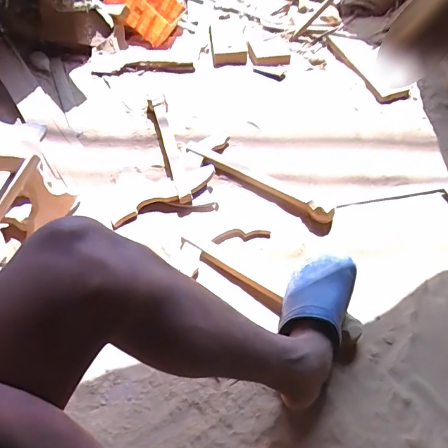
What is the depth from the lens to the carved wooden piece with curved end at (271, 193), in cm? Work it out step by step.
Edges: (186, 149), (333, 219)
Physical size across the view ~ 37.2 cm
Size in the image = sqrt((333 - 186)**2 + (219 - 149)**2) = 163 px
Focal length ~ 400 px
Depth = focal length * physical size / size in the image = 400 * 37.2 / 163 = 91.3 cm
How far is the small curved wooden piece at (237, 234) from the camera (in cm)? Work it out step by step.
Edges: (213, 238), (270, 232)
Physical size across the view ~ 12.3 cm
Size in the image = sqrt((270 - 213)**2 + (238 - 232)**2) = 57 px
Depth = focal length * physical size / size in the image = 400 * 12.3 / 57 = 86.3 cm
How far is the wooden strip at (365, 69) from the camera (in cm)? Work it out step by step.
Edges: (336, 36), (400, 99)
Physical size across the view ~ 26.9 cm
Size in the image = sqrt((400 - 336)**2 + (99 - 36)**2) = 90 px
Depth = focal length * physical size / size in the image = 400 * 26.9 / 90 = 119.6 cm
